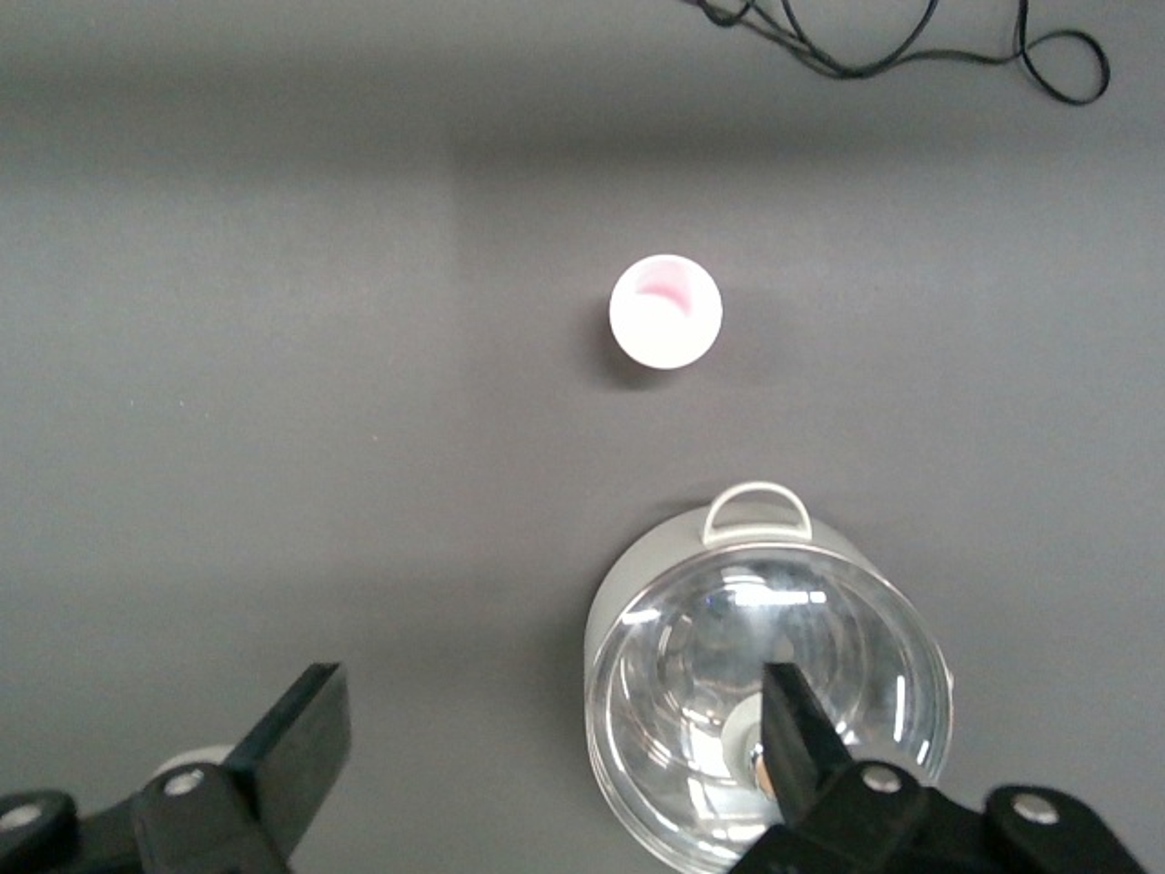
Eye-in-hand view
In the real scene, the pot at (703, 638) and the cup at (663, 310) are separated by 272 mm, point to point.
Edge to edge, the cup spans 83 mm.
